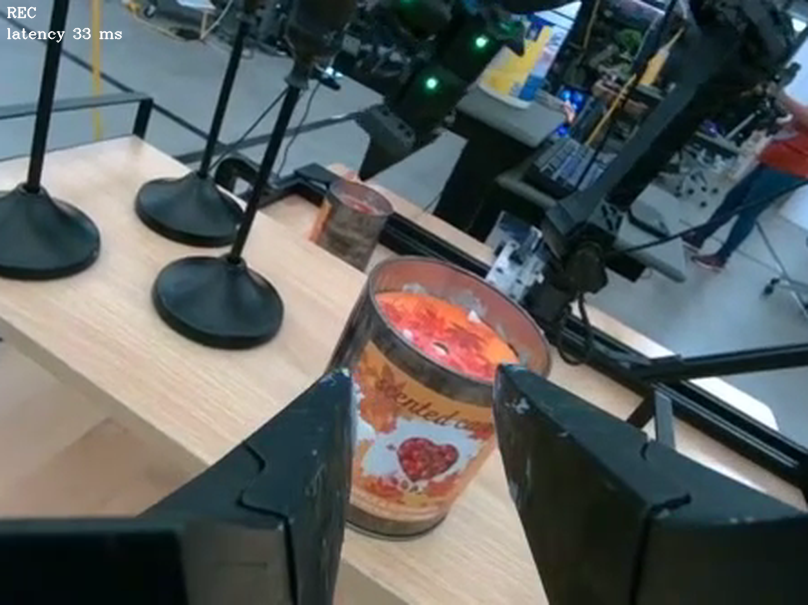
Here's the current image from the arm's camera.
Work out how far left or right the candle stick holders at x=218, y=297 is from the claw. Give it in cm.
Should be 8.4 centimetres to the left.
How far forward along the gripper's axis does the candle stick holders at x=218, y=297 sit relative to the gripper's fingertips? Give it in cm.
About 17.6 centimetres along the axis.
